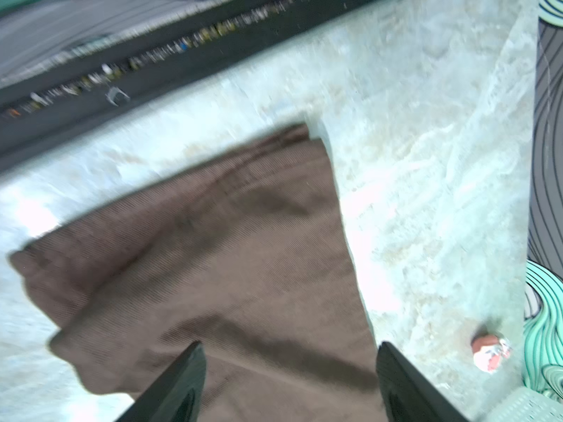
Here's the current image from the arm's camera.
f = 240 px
[request] Seen from the camera, which is farther off, pixel (197, 343) or pixel (118, 28)?
[reply] pixel (118, 28)
[request] Could you estimate how far pixel (370, 250) is from the camera, in centimeters? Roughly is fine. Leave out the unit.
[reply] 26
[request] Give me the depth of pixel (95, 118). In centimeters, please. Roughly is fine. Leave out the unit.
[reply] 16
[request] Say which is more distant from the camera: pixel (81, 215) or pixel (290, 311).
[reply] pixel (290, 311)
[request] Estimate the camera's range to pixel (529, 93). In centimeters, please. Roughly is fine. Leave out the unit.
[reply] 27
[request] Checking: how far is pixel (197, 343) from pixel (81, 215), in centimeters? Roughly is fine. Leave out the unit.
[reply] 13
[request] What is the Euclidean distance between pixel (370, 250) and pixel (118, 28), in centimeters? Roughly is fine. Leave out the unit.
[reply] 28
